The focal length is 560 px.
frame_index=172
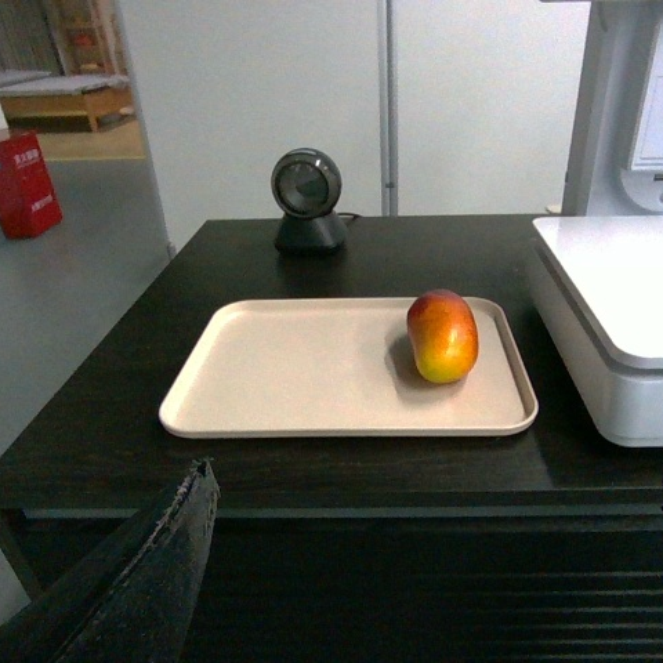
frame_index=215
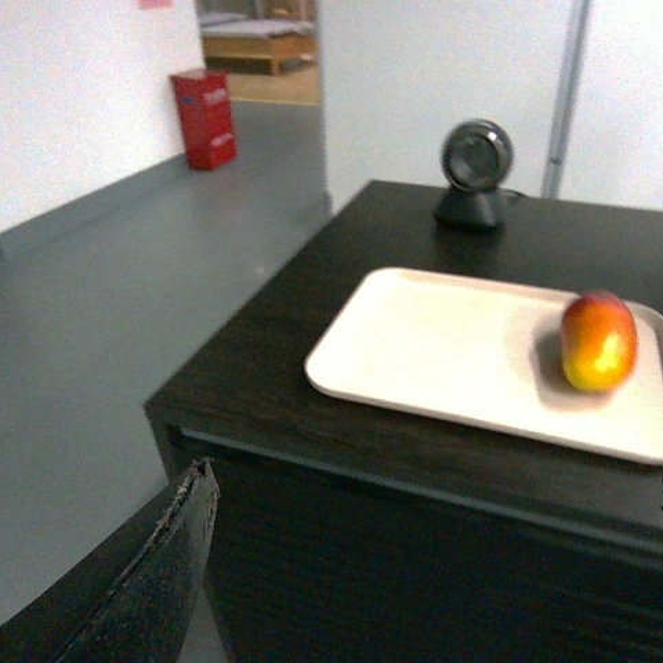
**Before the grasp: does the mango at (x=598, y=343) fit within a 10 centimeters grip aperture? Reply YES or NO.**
YES

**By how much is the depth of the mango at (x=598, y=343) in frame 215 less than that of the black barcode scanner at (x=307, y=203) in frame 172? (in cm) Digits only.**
29.2

